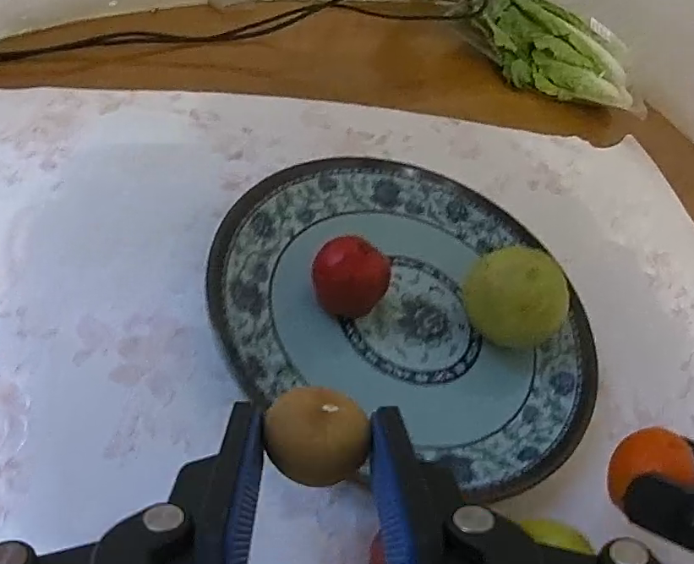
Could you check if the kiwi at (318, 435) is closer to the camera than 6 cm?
no

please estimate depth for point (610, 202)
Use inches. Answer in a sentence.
In camera coordinates, point (610, 202) has a depth of 14.0 in.

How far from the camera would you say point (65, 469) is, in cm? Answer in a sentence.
The depth of point (65, 469) is 14.4 cm.

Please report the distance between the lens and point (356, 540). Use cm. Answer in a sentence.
The camera is separated from point (356, 540) by 15.8 cm.

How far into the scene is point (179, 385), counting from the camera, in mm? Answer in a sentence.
Point (179, 385) is at a depth of 177 mm.

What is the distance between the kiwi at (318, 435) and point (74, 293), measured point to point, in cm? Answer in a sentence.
Going straight from the kiwi at (318, 435) to point (74, 293) covers 13.0 cm.

